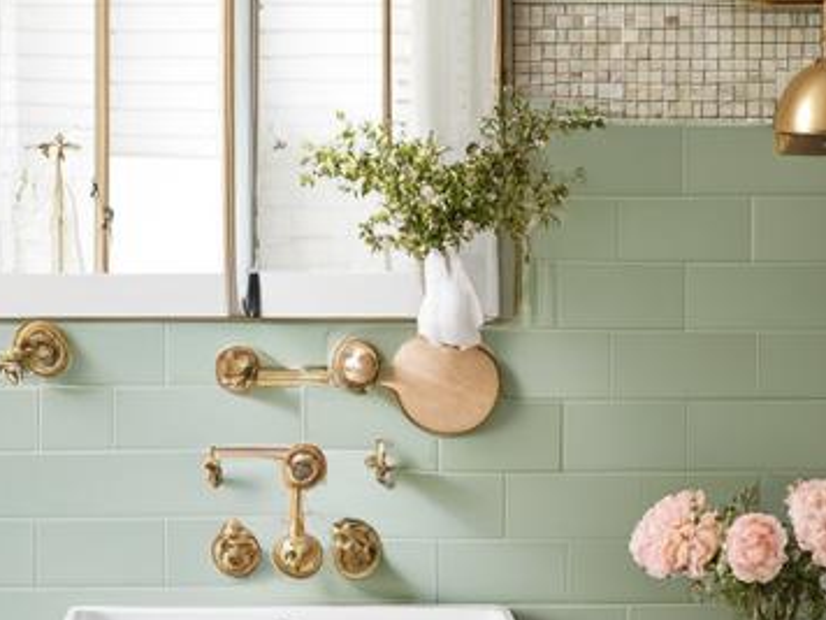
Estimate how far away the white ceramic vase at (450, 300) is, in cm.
268.4
